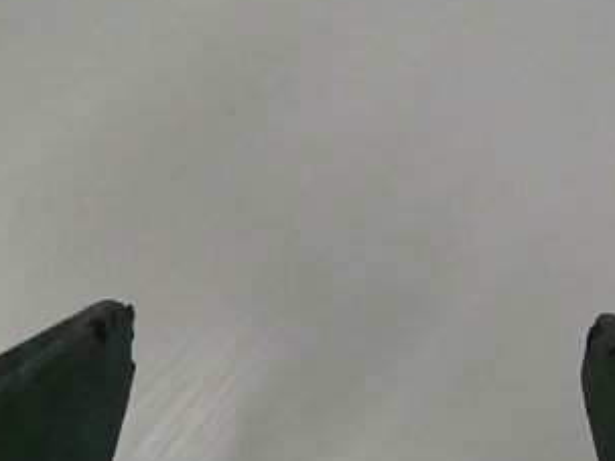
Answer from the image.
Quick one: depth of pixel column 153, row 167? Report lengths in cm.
40.7 cm
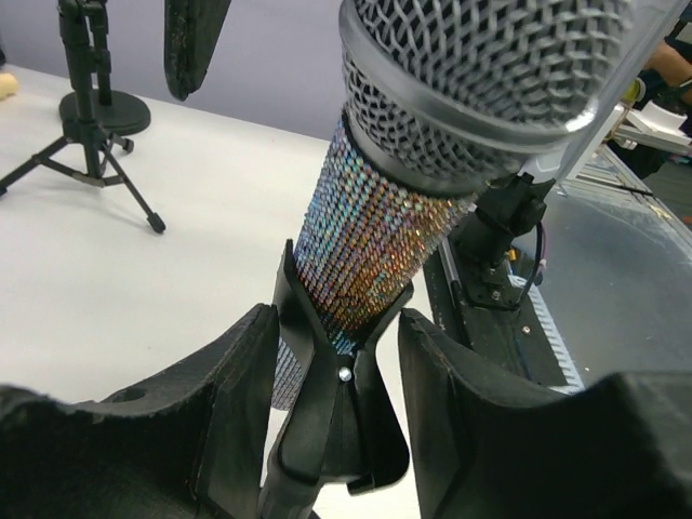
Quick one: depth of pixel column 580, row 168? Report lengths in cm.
86.2 cm
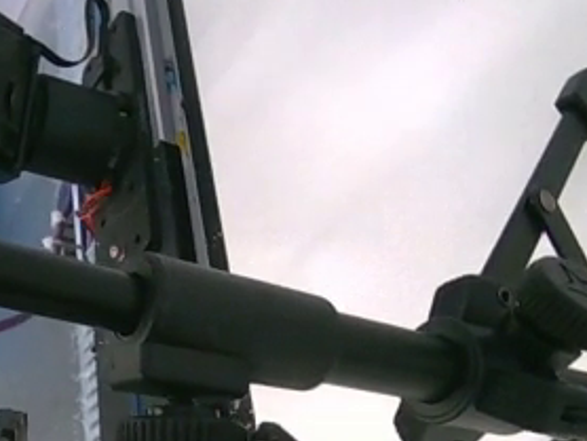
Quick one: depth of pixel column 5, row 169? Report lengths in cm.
47.6 cm
